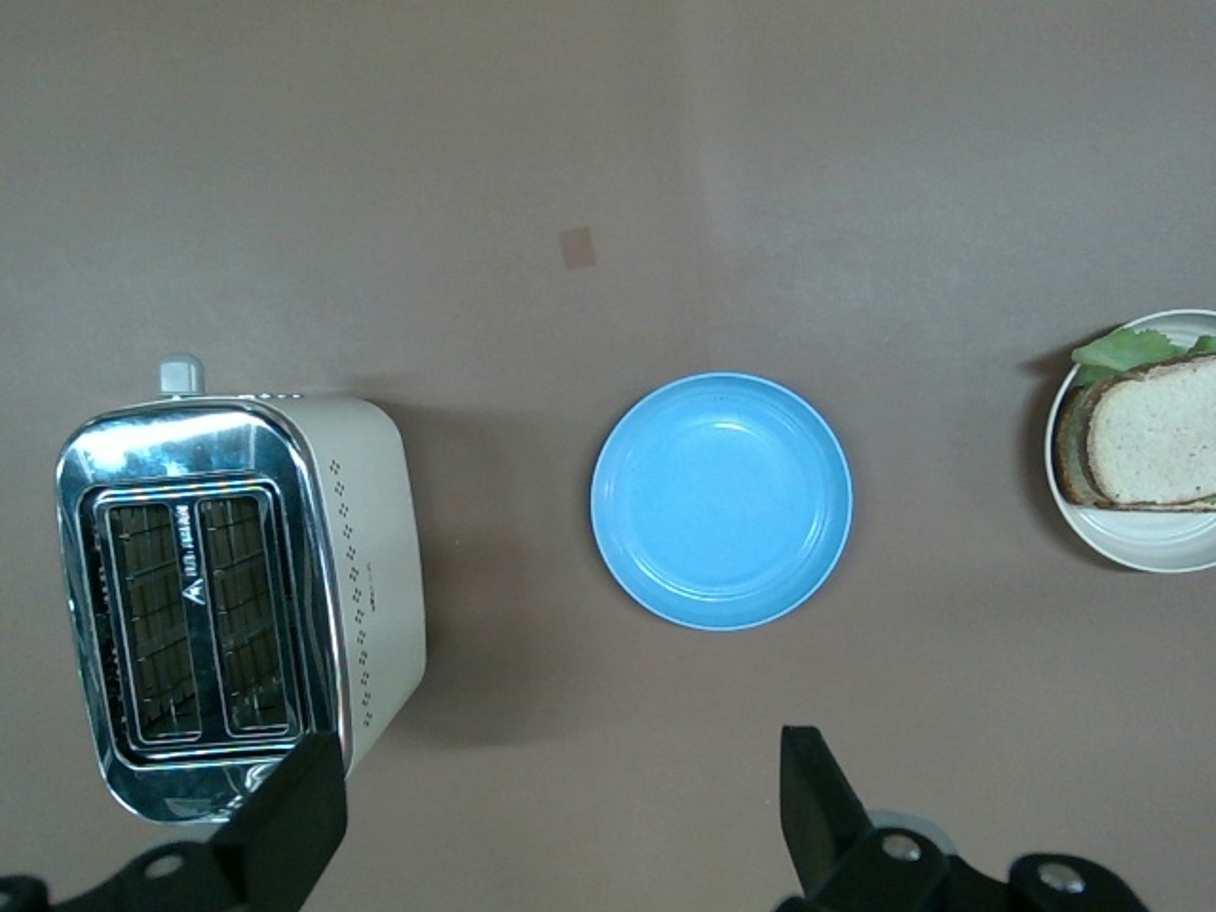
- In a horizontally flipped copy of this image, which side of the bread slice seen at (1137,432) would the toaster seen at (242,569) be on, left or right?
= right
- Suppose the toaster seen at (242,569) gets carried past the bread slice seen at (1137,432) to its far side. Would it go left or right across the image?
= right
